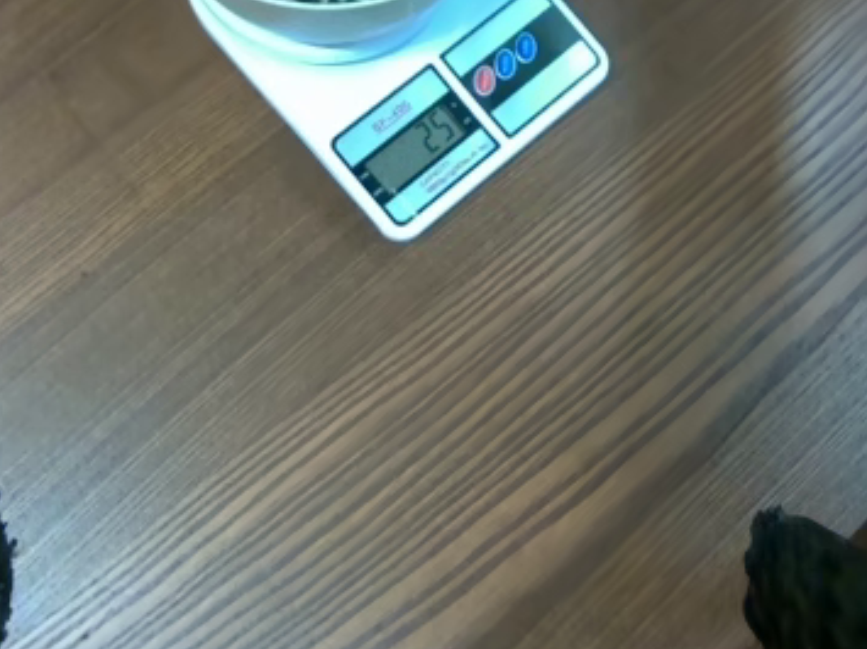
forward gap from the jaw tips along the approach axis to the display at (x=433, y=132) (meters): 0.314
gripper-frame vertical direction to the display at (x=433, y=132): down
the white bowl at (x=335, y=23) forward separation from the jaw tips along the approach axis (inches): 10.8
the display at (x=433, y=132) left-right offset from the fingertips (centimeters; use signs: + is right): 1.8
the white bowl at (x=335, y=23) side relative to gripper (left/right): left
